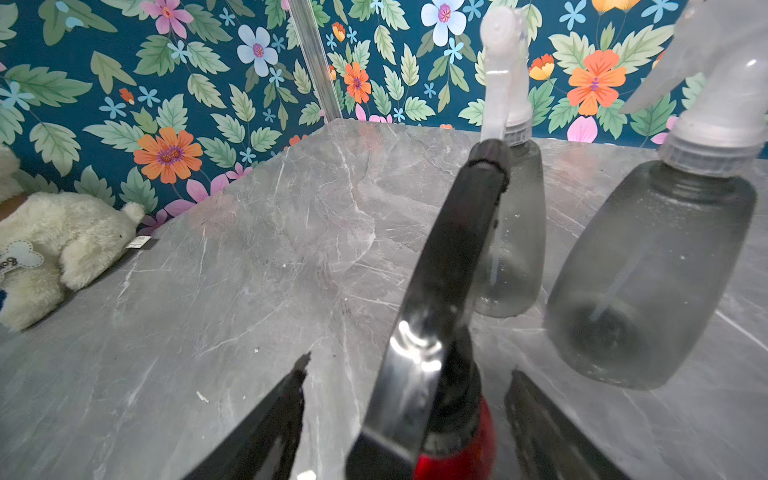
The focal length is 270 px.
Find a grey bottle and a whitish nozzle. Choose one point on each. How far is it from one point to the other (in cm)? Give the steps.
Grey bottle: at (646, 271), depth ≈ 14.6 cm
Whitish nozzle: at (508, 114), depth ≈ 13.8 cm
Offset across the image ≈ 10.9 cm
Depth offset = 14.6 − 13.8 = 0.8 cm
Distance = √(offset across the image² + depth offset²) = √(10.9² + 0.8²) = 10.9 cm
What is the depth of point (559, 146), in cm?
42.9
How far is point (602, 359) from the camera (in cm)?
18.0
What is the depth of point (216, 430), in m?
0.214
